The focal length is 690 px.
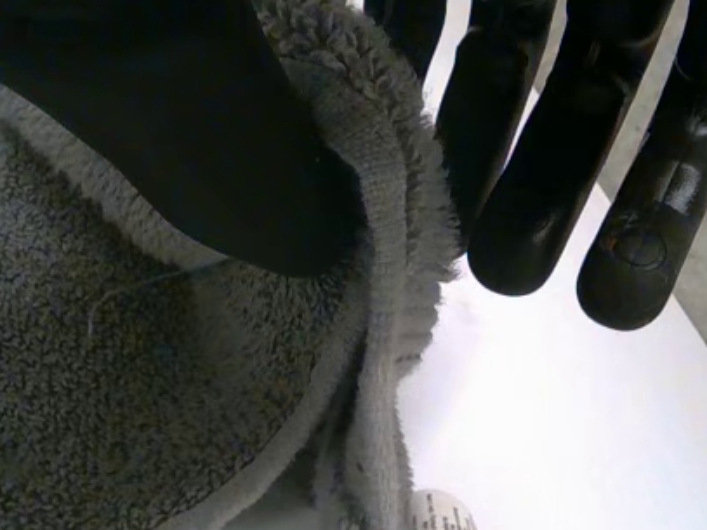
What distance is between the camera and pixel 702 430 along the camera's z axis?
48.3 cm

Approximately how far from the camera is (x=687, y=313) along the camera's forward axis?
0.593 meters

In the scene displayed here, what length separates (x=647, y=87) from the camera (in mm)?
591

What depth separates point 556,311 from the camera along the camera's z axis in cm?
42.1

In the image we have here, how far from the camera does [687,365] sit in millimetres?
528

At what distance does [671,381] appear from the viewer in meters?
0.492

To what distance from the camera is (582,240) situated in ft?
1.693
